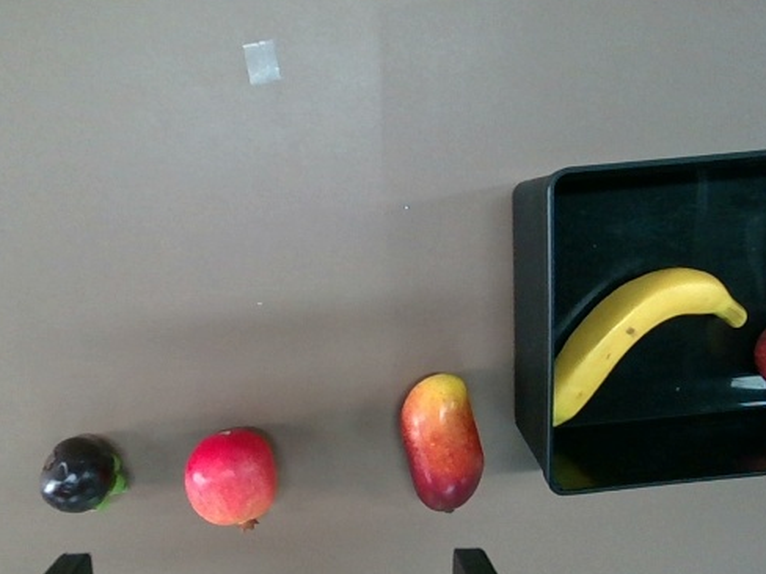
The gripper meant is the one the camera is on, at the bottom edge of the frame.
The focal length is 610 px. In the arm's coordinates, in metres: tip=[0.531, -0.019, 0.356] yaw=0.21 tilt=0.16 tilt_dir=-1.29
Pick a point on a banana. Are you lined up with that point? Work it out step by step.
Banana: pixel (625, 336)
Going straight down, the gripper lands at: (298, 301)
Gap right in the picture: about 0.265 m
Gap up in the picture: about -0.027 m
Picture right, in the arm's axes = (cos(yaw), sin(yaw)) = (cos(0.21), sin(0.21)) = (0.978, 0.208)
Picture up, in the arm's axes = (-sin(yaw), cos(yaw)) = (-0.208, 0.978)
Move = gap right * picture right + gap up * picture up = 0.265 * (0.978, 0.208) + (-0.027) * (-0.208, 0.978) = (0.265, 0.029) m
New position = tip + move = (0.531, -0.019) + (0.265, 0.029) = (0.796, 0.010) m
Length of the move = sqrt(0.265^2 + 0.029^2) = 0.267 m
Lined up (within 0.02 m)? 0.267 >= 0.02, so no
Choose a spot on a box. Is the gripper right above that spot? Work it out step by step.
Box: pixel (531, 330)
Going straight down, the gripper lands at: (298, 301)
Gap right in the picture: about 0.185 m
Gap up in the picture: about -0.017 m
Picture right, in the arm's axes = (cos(yaw), sin(yaw)) = (cos(0.21), sin(0.21)) = (0.978, 0.208)
Picture up, in the arm's axes = (-sin(yaw), cos(yaw)) = (-0.208, 0.978)
Move = gap right * picture right + gap up * picture up = 0.185 * (0.978, 0.208) + (-0.017) * (-0.208, 0.978) = (0.184, 0.022) m
New position = tip + move = (0.531, -0.019) + (0.184, 0.022) = (0.715, 0.003) m
Length of the move = sqrt(0.184^2 + 0.022^2) = 0.185 m
Lined up (within 0.02 m)? 0.185 >= 0.02, so no
